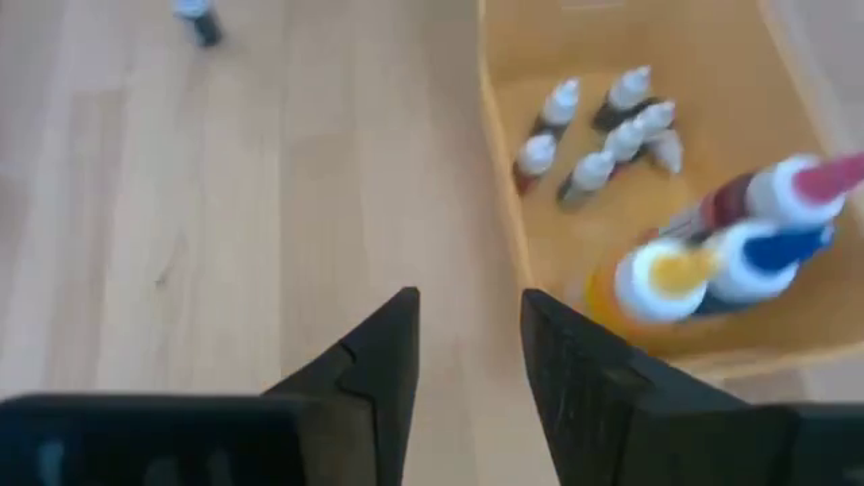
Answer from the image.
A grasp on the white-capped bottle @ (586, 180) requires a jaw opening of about 17 mm.
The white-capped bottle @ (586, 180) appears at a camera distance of 231 mm.
